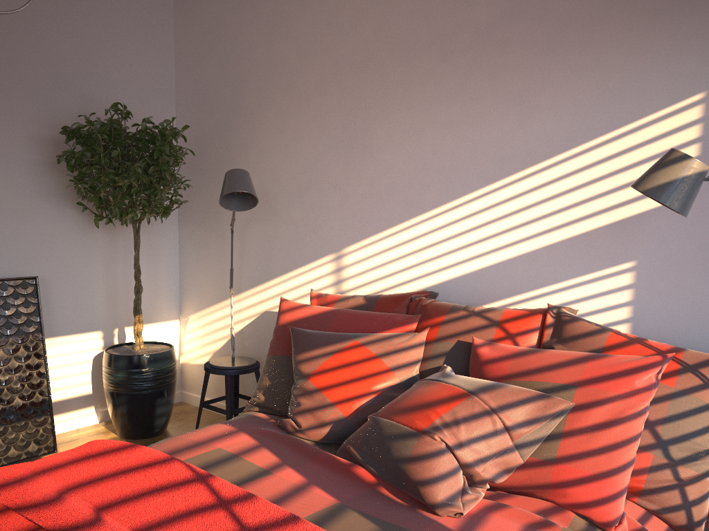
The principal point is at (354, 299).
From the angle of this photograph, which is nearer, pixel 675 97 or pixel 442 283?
pixel 675 97

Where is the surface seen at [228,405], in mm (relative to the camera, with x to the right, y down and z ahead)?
(-735, 619, 3564)

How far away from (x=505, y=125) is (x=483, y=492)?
165cm

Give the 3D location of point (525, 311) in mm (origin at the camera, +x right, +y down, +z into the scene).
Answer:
(722, 52, 2583)

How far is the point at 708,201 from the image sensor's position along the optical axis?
7.57 ft

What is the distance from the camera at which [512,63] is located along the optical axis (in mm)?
2732

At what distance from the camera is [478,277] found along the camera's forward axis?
294 centimetres

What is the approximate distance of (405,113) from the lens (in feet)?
10.2

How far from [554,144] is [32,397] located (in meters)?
3.05

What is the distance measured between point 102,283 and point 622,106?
3180 mm

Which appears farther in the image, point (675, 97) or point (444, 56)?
point (444, 56)

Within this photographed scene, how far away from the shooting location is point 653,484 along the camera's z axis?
2.00 meters

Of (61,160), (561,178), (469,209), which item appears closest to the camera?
(561,178)

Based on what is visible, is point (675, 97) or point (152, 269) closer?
point (675, 97)

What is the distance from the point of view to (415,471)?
6.12 feet

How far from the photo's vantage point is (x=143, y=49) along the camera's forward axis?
4.05 metres

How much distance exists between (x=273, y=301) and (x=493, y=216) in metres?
1.56

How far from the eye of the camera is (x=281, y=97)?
3634 millimetres

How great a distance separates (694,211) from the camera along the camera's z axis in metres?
2.34

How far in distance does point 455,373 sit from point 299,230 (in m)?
1.52

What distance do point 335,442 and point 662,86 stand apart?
6.15 ft

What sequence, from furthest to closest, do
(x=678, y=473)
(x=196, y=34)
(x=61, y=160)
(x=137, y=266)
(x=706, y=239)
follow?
1. (x=196, y=34)
2. (x=137, y=266)
3. (x=61, y=160)
4. (x=706, y=239)
5. (x=678, y=473)

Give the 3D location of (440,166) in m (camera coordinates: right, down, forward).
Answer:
(0.42, -0.65, 3.01)
